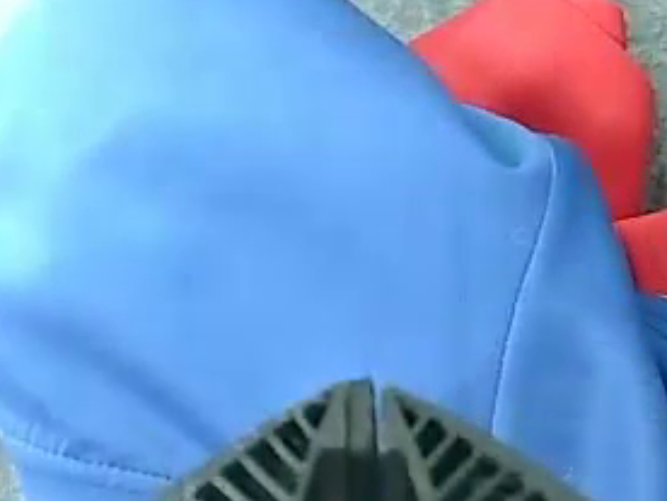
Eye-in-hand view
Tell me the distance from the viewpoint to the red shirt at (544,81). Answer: I'd estimate 11.7 in.
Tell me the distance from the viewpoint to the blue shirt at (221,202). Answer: I'd estimate 10.7 in.
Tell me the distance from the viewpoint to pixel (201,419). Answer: I'd estimate 11.0 in.
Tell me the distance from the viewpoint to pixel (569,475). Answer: I'd estimate 10.4 in.
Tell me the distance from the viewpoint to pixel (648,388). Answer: I'd estimate 10.0 in.
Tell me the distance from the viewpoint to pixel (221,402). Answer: I'd estimate 10.9 in.
